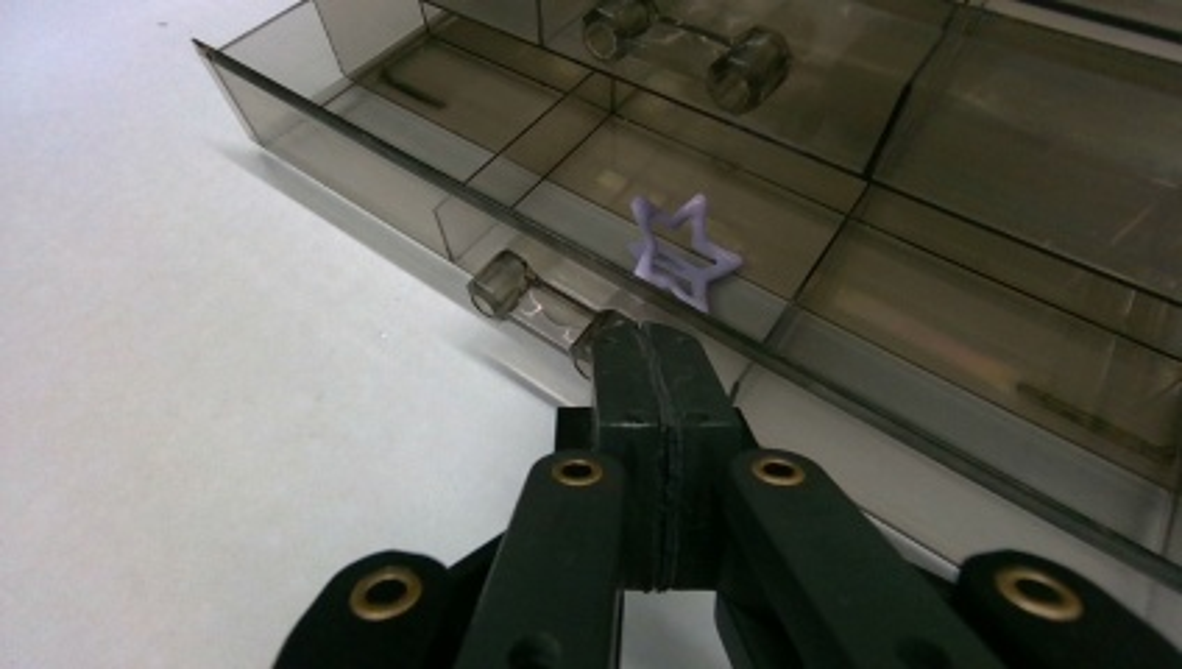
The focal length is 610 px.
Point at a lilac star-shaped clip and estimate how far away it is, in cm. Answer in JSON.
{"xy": [678, 274], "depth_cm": 12.8}
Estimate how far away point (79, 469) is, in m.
0.121
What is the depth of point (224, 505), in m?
0.116
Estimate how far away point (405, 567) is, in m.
0.057
